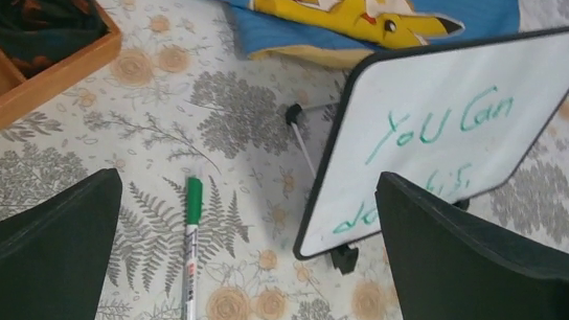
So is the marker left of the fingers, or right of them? left
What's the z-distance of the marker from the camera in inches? 15.9
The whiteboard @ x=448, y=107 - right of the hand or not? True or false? True
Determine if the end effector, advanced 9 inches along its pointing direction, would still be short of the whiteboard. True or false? False
